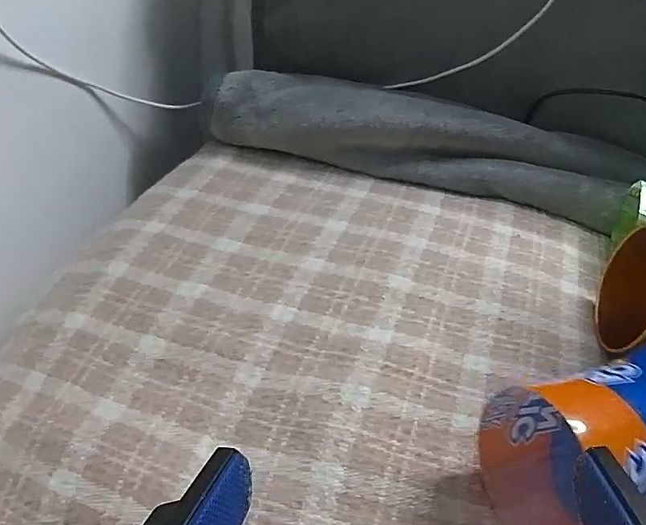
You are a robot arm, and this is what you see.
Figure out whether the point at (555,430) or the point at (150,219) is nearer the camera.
The point at (555,430).
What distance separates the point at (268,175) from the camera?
About 33.0 cm.
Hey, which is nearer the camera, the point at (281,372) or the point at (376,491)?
The point at (376,491).
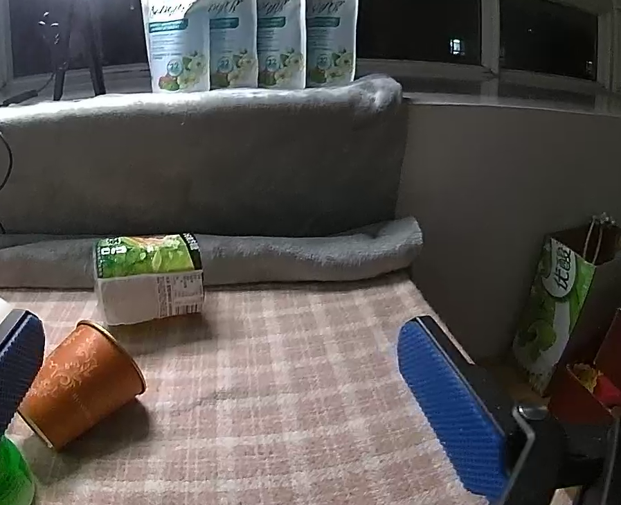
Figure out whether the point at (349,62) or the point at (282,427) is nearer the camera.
The point at (282,427).
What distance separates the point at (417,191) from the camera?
About 52.2 cm.
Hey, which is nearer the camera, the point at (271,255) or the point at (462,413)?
The point at (462,413).
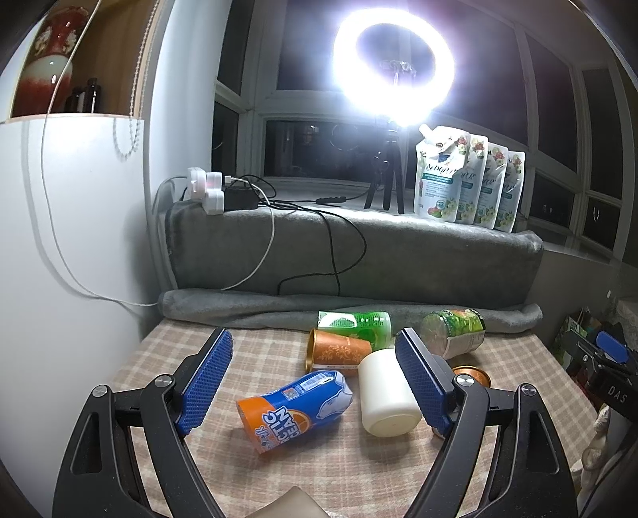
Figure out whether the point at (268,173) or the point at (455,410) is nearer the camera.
The point at (455,410).
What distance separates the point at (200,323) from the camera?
About 41.6 cm.
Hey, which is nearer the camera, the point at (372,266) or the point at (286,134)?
The point at (372,266).
